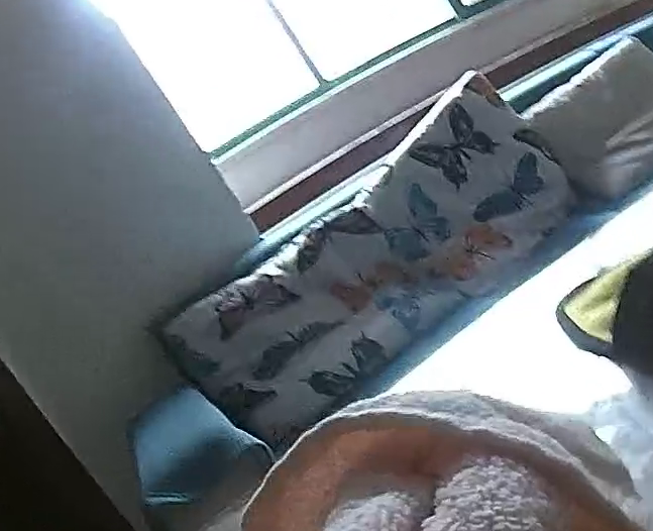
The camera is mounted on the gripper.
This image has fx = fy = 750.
Query: dist the surface at 551,122 to the surface at 567,221? Reply in plain English.
Result: I get 1.1 feet.
Query: At what distance from the camera does the surface at 286,44 appear? Reply in plain English.
Result: 9.5 feet or so.
Query: Measure how far the surface at 392,162 and the surface at 286,44 are from each other. Reply in plain English.
Result: Around 3.7 feet, point to point.
Query: I'm wondering how far the surface at 355,113 is from the surface at 127,431. Reply in plain English.
Result: Around 4.8 feet.
Query: What's the camera's distance to the surface at 127,431? Reply in plain English.
Result: 6.4 feet.
Query: Say the depth of the surface at 392,162. Reply in plain English.
Result: I'd estimate 6.6 feet.
Query: How far is the surface at 388,20 beyond the surface at 567,221 as seen from the camera? Reply in plain English.
Result: About 3.6 feet further away.
